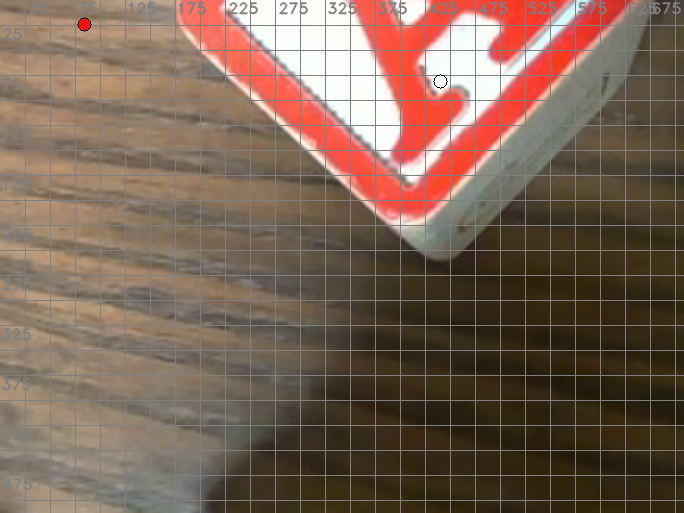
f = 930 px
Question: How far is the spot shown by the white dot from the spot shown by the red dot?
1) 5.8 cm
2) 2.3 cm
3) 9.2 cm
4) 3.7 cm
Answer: 1)

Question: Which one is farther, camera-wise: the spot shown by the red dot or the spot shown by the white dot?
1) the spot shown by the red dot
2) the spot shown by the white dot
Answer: 1)

